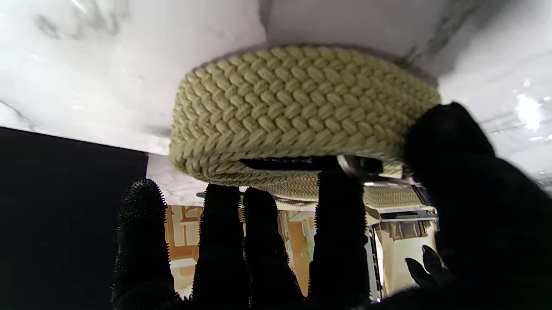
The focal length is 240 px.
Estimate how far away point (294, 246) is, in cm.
104.0
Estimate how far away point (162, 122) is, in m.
0.124
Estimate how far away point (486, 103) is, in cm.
11.5
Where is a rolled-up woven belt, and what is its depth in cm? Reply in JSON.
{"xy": [292, 101], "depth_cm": 6.8}
